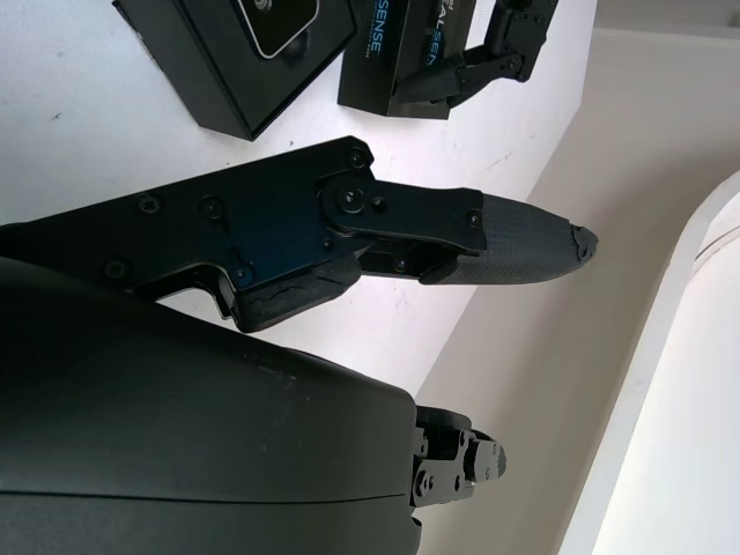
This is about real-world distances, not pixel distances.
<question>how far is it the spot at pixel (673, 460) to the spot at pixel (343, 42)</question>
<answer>~29.1 inches.</answer>
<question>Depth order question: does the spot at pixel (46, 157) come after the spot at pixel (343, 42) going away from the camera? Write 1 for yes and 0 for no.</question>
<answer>0</answer>
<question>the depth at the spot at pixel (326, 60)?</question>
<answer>~8.6 inches.</answer>
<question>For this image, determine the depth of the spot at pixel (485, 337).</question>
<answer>~32.3 inches.</answer>
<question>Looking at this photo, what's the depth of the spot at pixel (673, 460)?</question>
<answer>~26.2 inches.</answer>
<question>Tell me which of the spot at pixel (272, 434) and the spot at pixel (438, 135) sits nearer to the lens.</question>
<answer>The spot at pixel (272, 434).</answer>
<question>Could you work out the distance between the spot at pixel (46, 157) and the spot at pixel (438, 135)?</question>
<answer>~12.2 inches.</answer>
